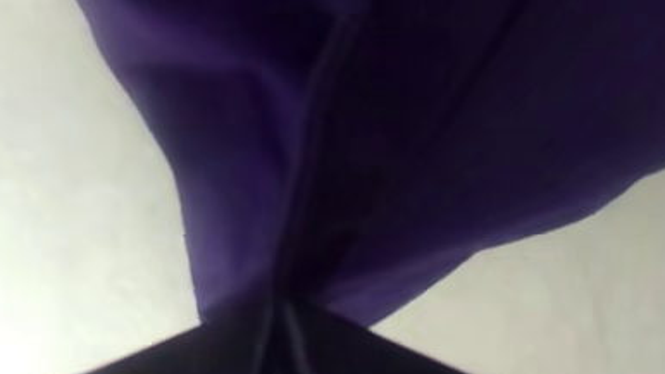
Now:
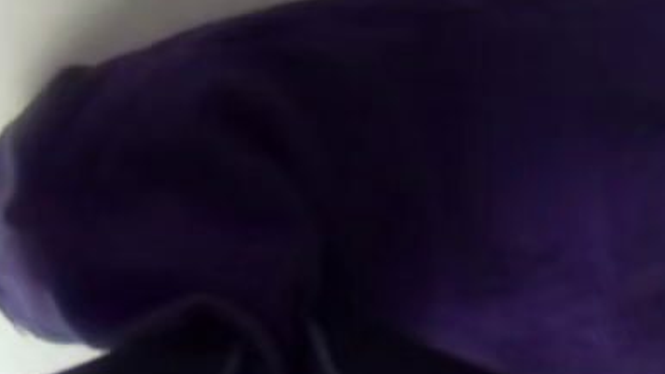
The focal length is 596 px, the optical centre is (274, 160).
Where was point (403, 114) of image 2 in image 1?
out of view
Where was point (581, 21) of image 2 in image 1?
out of view
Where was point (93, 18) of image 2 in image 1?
out of view
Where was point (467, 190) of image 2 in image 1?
out of view
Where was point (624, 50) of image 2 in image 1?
out of view
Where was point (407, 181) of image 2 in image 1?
out of view
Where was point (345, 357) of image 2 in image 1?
on the gripper
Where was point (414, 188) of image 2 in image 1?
out of view
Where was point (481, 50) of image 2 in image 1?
out of view
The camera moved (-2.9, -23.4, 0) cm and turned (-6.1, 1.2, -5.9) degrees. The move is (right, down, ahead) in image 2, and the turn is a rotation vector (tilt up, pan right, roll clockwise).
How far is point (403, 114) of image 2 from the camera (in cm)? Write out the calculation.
In image 1: out of view, so can't triangulate
Depth: about 13.1 cm
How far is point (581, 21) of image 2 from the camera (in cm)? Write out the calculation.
In image 1: out of view, so can't triangulate
Depth: about 14.9 cm
